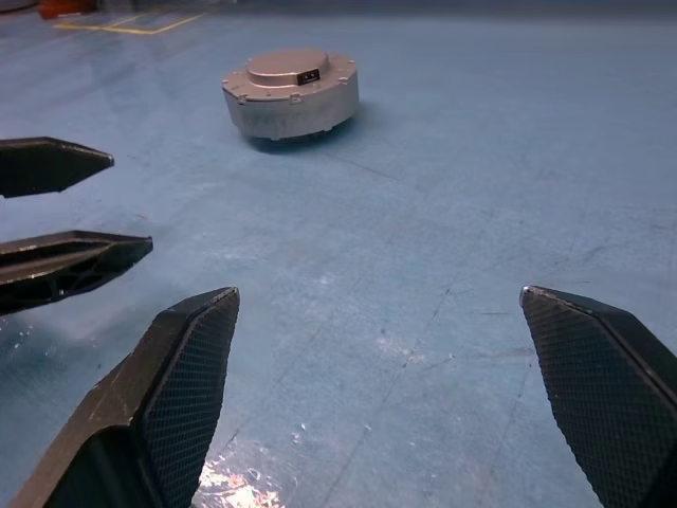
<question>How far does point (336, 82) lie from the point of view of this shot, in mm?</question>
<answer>277 millimeters</answer>
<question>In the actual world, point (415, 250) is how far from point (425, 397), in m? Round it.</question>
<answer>0.08 meters</answer>
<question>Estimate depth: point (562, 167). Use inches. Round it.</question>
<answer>9 inches</answer>
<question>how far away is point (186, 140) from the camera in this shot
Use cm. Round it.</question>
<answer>33 centimeters</answer>
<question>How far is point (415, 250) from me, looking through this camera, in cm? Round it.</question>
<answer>20 centimeters</answer>
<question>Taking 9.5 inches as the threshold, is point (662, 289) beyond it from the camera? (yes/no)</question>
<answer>no</answer>
